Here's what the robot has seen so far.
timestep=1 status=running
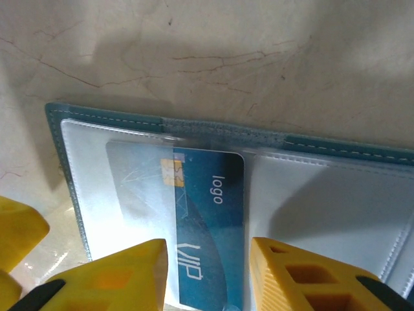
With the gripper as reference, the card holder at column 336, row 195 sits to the right.
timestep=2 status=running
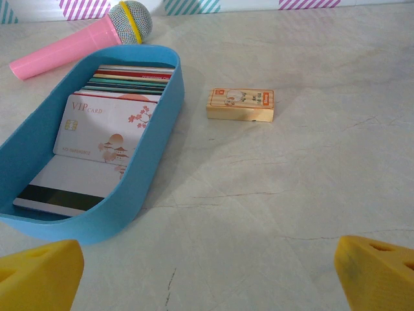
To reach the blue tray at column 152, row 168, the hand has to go left.
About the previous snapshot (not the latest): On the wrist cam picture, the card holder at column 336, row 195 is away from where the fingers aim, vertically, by 24 millimeters up.
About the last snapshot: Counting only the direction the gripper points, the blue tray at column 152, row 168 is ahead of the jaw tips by 101 millimeters.
